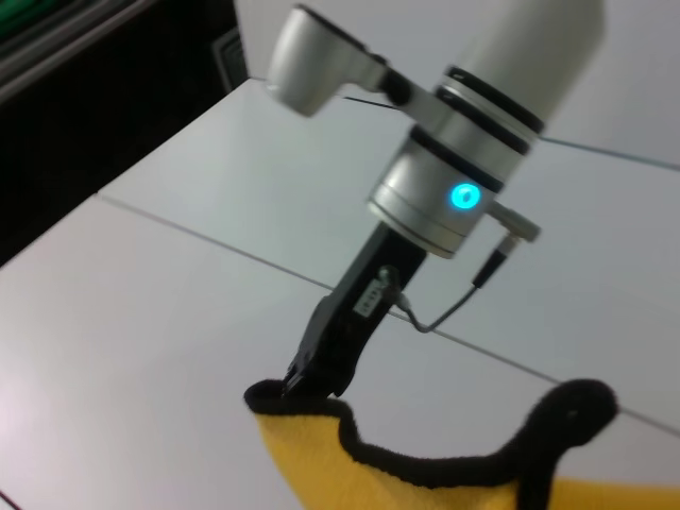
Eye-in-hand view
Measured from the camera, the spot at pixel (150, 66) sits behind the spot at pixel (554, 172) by 131.9 centimeters.
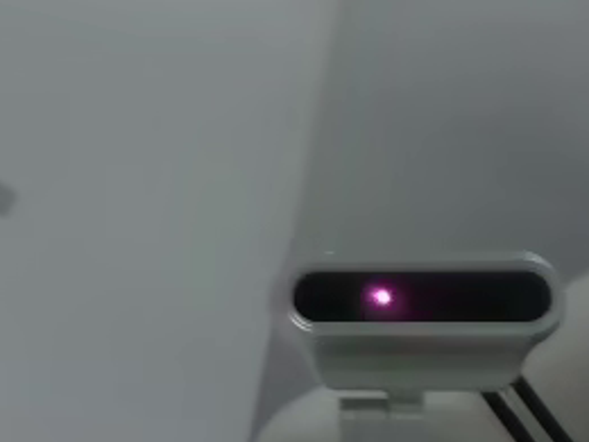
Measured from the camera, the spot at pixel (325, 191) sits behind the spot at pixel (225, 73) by 39.3 centimeters.
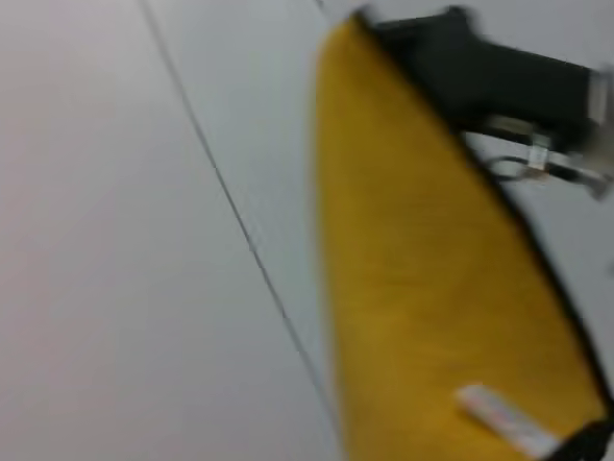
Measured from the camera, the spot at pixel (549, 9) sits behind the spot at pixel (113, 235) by 25.0 centimeters.
